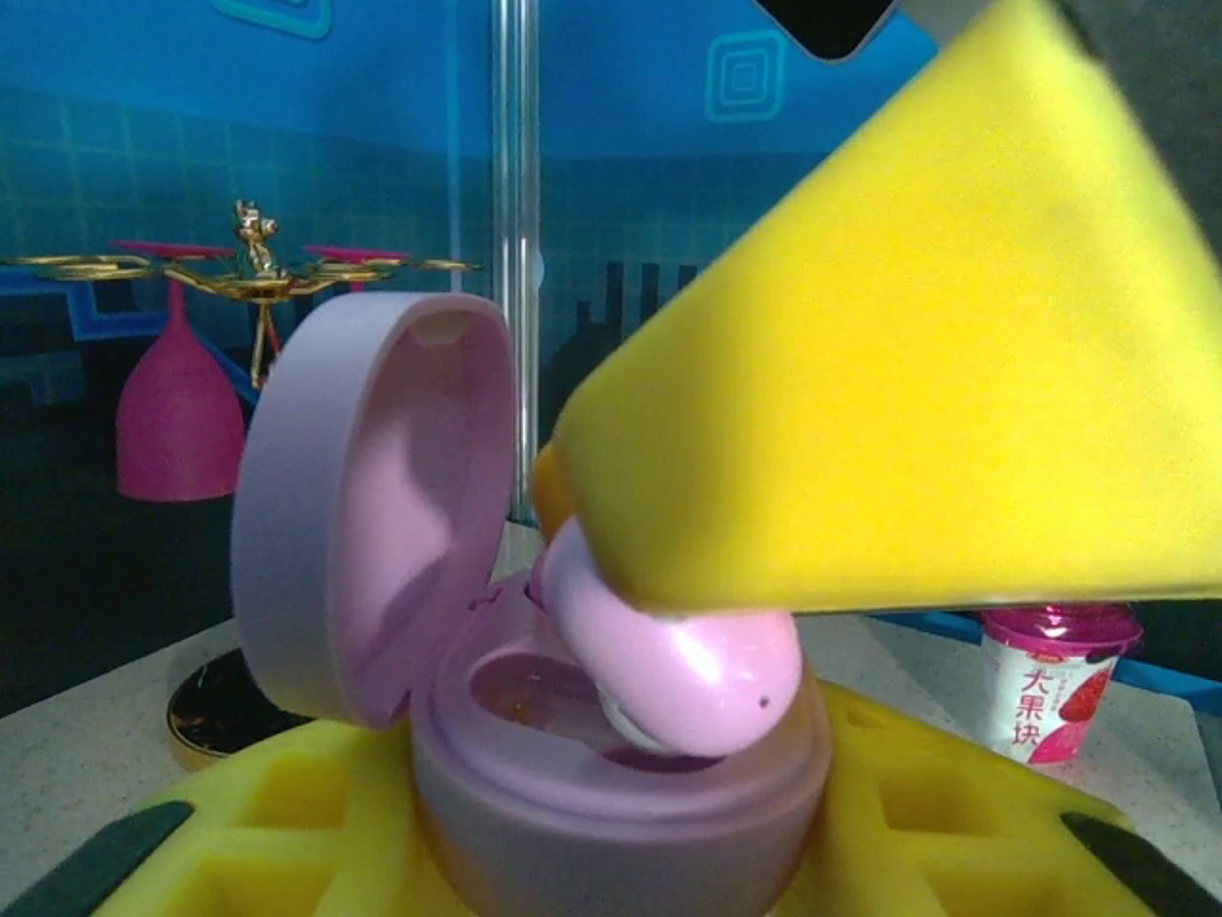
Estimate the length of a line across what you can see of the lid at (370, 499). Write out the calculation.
Real size: about 3.6 cm
Endpoints: (335, 716), (405, 292)
Size in the image = sqrt((405 - 335)^2 + (716 - 292)^2) = 430 px
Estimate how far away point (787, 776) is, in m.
0.060
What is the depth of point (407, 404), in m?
0.079
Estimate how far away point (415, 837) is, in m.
0.061
